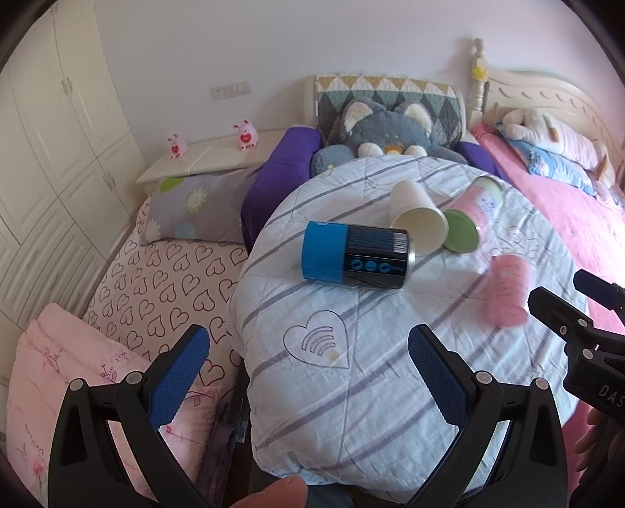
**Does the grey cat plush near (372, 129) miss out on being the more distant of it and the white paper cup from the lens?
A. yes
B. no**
B. no

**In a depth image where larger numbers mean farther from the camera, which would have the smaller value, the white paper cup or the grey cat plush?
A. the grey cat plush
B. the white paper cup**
B. the white paper cup

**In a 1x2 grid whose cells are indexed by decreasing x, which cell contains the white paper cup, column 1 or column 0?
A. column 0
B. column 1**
A. column 0

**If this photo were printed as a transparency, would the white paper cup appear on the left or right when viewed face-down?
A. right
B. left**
B. left

